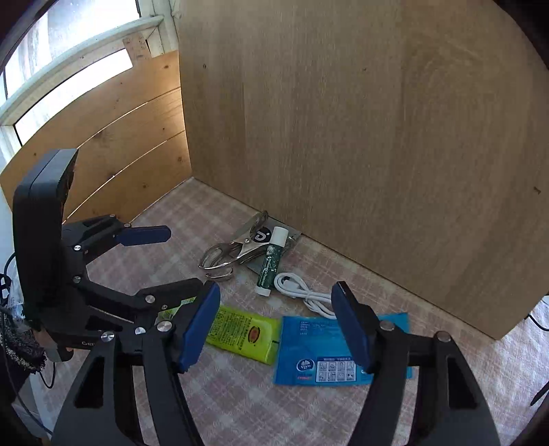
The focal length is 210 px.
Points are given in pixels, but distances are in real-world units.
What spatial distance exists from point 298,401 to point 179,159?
1.423 feet

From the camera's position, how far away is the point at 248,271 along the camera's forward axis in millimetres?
229

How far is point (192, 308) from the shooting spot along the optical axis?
0.275 feet

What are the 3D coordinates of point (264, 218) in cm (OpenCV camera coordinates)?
(-1.3, -1.4, 27.2)

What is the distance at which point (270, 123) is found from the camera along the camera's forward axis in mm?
204

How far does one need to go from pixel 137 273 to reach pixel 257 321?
0.189 meters

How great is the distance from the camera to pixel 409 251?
0.550ft

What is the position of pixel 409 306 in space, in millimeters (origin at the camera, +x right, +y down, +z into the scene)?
(137, 79, 171)

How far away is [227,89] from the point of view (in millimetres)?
216

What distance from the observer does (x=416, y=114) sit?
4.34 inches

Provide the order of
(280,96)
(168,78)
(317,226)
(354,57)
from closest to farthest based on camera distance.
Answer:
(354,57)
(280,96)
(317,226)
(168,78)

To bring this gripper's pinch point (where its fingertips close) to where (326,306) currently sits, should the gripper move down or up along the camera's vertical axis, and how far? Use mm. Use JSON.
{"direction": "down", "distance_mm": 37}

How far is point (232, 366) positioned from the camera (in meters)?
0.160

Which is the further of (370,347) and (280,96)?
(280,96)

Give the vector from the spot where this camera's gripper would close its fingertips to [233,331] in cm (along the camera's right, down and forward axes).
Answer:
(-4.0, 6.1, 5.0)

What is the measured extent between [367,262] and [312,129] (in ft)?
0.476

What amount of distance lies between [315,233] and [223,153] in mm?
171

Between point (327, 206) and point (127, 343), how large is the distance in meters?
0.200

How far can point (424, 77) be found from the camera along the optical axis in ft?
0.294

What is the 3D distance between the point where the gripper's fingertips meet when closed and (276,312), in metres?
0.079

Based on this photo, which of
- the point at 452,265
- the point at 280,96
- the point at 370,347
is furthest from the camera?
the point at 280,96

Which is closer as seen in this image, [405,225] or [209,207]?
[405,225]

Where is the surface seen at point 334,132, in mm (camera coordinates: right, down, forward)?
(51, -84, 164)

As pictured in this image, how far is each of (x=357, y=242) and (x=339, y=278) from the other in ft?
0.140

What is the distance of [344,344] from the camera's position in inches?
6.23

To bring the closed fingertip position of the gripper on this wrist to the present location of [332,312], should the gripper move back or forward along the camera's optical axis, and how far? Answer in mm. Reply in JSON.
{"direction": "forward", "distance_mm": 53}

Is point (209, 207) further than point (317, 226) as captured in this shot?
Yes
